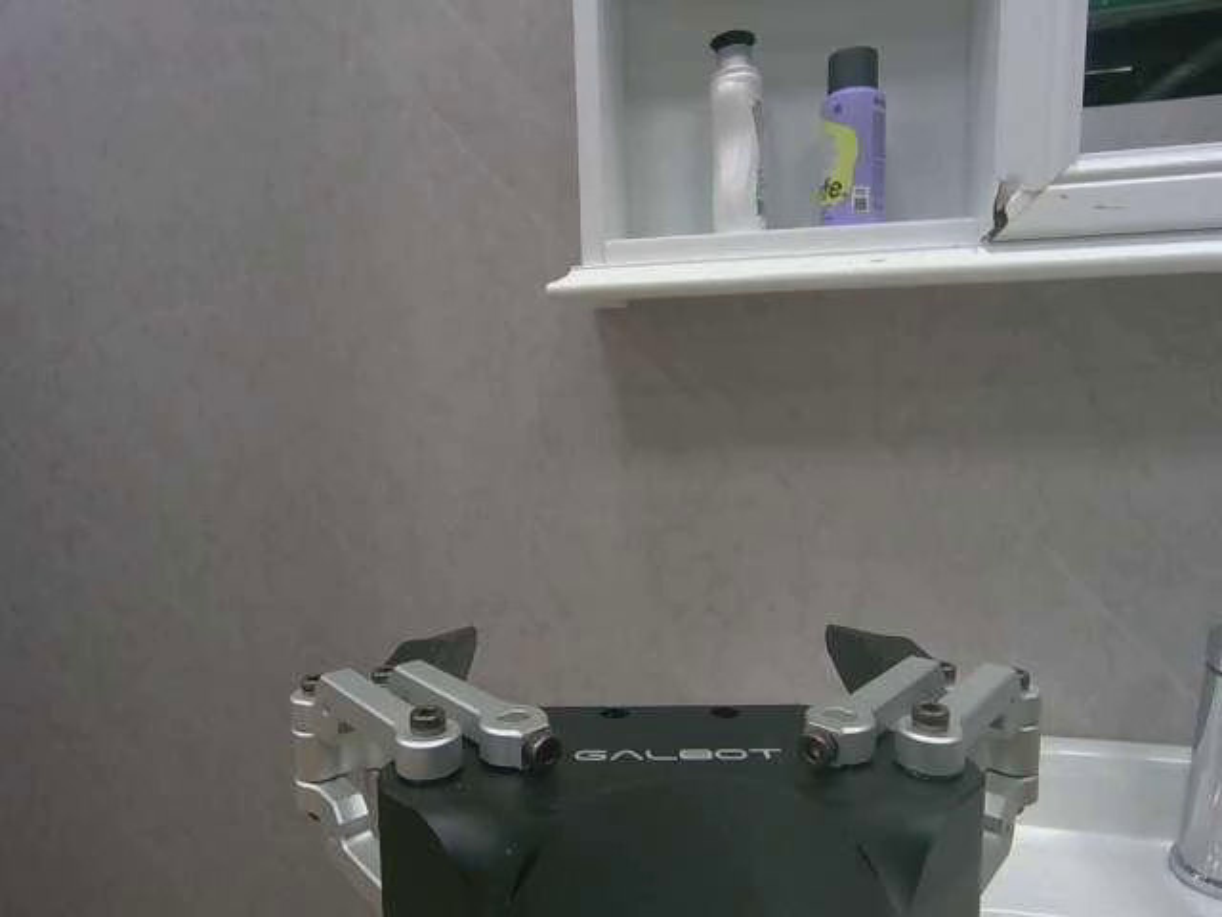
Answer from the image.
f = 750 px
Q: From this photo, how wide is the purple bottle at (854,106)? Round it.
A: ~4 cm
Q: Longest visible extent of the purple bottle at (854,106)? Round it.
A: ~12 cm
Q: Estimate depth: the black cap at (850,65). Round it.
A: ~51 cm
